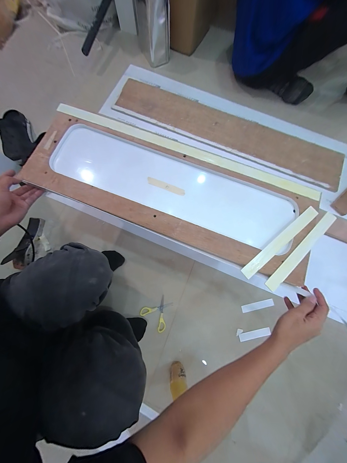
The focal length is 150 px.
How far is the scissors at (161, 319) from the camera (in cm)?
57.3
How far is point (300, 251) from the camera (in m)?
0.342
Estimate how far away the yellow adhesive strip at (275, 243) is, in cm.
34.6
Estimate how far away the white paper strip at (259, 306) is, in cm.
58.7
